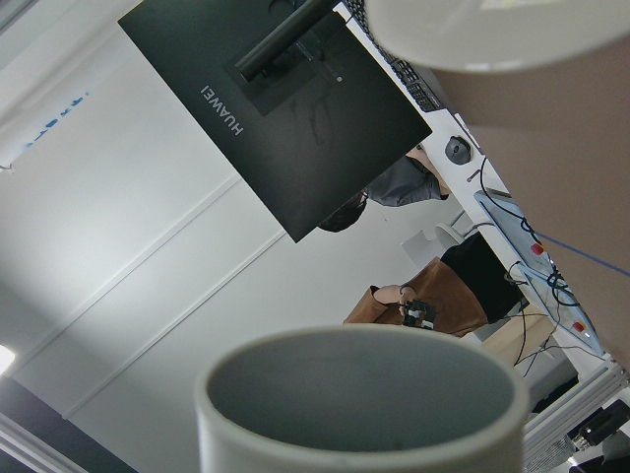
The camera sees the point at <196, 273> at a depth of 8.9 feet.
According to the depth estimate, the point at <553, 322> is 5.5 feet from the camera.
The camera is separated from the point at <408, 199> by 5.7 feet.
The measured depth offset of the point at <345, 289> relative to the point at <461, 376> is 9.1 feet.
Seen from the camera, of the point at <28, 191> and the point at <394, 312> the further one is the point at <28, 191>.
